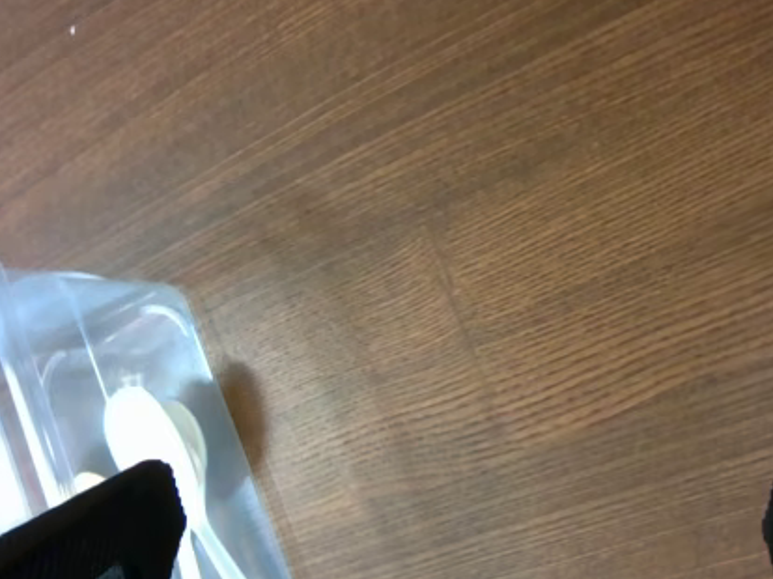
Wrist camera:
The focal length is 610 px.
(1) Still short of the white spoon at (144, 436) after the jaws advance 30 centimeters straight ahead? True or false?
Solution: False
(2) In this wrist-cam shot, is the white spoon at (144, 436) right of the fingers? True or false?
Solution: False
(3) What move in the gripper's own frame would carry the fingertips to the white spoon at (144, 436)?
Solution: Left 14.4 centimeters, down 10.3 centimeters and forward 13.7 centimeters
